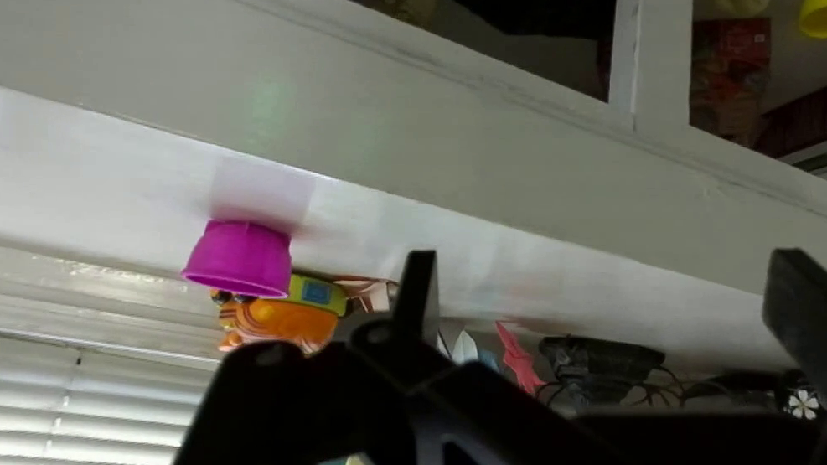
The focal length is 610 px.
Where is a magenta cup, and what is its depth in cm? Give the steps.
Position in the image: (240, 257)
Endpoints: (193, 249), (291, 266)
Apparent size = sqrt((291 - 193)^2 + (266 - 249)^2) = 99 px
Actual size ≈ 5.2 cm
Depth = focal length * actual size / apparent size = 610 * 5.2 / 99 = 32.0 cm
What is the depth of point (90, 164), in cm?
28.2
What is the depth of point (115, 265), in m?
0.565
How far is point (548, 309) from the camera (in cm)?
49.3
